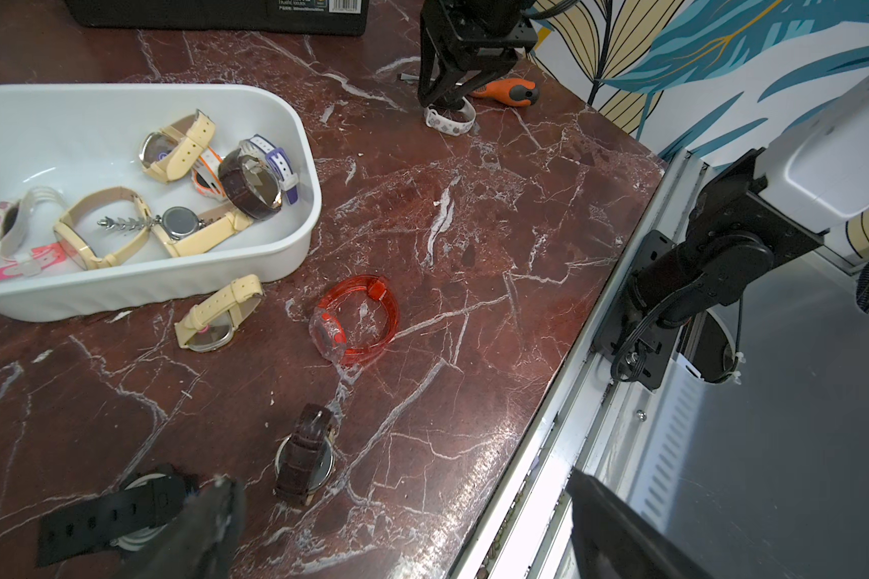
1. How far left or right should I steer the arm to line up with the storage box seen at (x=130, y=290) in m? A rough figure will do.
Left: 0.19 meters
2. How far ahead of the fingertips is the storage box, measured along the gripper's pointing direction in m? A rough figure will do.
0.15 meters
